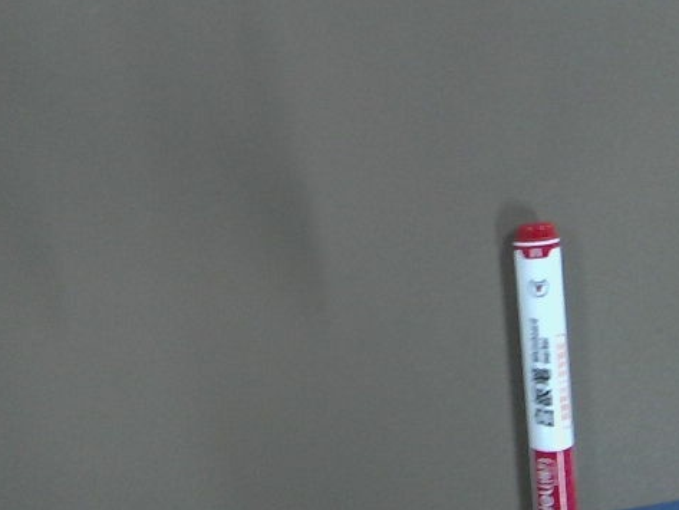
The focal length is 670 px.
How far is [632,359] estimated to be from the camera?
0.818 ft

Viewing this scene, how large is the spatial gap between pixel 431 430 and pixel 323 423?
4.0 cm

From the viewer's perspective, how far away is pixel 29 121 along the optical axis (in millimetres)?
236

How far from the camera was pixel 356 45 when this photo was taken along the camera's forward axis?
0.774 ft

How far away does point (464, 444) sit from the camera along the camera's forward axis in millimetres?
252

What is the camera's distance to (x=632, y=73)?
0.24m

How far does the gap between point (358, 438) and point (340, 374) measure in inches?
0.99

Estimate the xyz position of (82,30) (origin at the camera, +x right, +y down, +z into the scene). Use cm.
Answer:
(-9.0, -7.9, 23.3)

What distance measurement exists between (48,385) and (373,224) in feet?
0.43

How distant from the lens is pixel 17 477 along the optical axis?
0.25 m

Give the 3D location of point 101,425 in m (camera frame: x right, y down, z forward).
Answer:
(-0.087, 0.062, 0.248)

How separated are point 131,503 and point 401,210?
14.7cm

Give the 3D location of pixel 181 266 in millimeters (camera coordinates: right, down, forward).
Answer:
(-57, 4, 243)

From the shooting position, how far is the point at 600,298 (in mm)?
247

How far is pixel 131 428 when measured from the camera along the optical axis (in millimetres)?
248

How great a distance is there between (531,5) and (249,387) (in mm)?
173

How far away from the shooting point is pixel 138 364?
0.807ft

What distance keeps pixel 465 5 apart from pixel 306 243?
0.338ft
